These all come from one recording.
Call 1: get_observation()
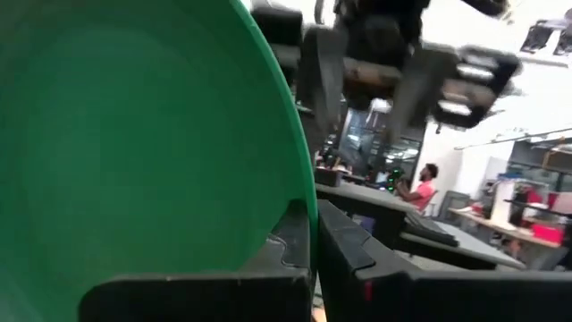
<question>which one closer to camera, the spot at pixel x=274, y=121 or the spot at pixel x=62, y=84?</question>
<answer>The spot at pixel x=274, y=121</answer>
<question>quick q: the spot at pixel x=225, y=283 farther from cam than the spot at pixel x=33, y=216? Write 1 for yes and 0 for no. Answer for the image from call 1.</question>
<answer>0</answer>
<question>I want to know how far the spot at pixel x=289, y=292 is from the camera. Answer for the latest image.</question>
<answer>3.5 centimetres</answer>
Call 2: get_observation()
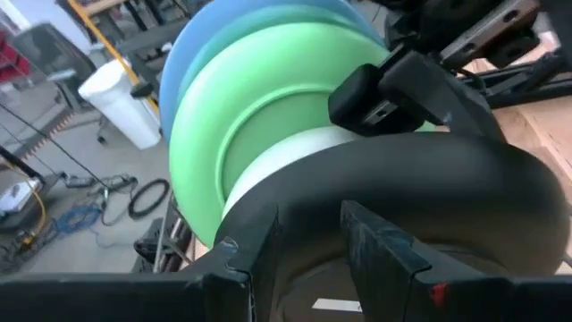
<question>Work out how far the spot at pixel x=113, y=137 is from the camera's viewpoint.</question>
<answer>281.5 centimetres</answer>
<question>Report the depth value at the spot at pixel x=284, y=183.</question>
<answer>11.7 centimetres</answer>
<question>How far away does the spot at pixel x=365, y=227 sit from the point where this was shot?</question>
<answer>8.3 centimetres</answer>
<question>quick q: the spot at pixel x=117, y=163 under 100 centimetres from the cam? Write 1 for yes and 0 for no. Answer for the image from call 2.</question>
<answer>0</answer>
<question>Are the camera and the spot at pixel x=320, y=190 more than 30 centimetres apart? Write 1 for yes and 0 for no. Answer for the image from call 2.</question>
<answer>0</answer>
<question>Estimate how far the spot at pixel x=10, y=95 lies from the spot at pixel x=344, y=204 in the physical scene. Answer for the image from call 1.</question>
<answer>87.5 centimetres</answer>
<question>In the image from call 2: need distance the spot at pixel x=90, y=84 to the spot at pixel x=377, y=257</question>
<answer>269.4 centimetres</answer>
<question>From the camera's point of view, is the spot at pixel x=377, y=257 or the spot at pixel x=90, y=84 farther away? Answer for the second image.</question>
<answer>The spot at pixel x=90, y=84</answer>
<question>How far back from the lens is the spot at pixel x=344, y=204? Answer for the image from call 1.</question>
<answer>93.8 centimetres</answer>
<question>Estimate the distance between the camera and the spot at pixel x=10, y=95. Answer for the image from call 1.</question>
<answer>13.8 centimetres</answer>
